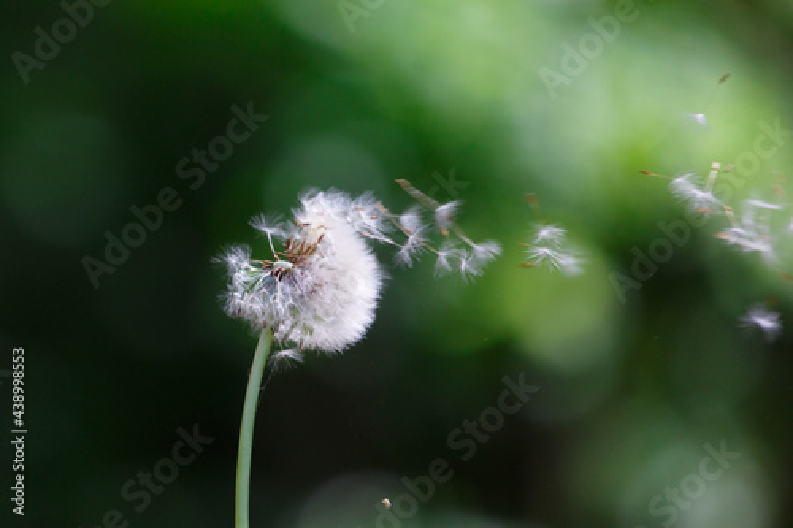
- How long is the flying dandelion seed located at x=549, y=246 physically in meters?
- 0.021 m
- Which is closer: the green stem located at x=249, y=430, the flying dandelion seed located at x=549, y=246?
- The green stem
- How far is the flying dandelion seed located at x=549, y=246 from the green stem located at x=249, y=430 in meters?
- 0.093 m
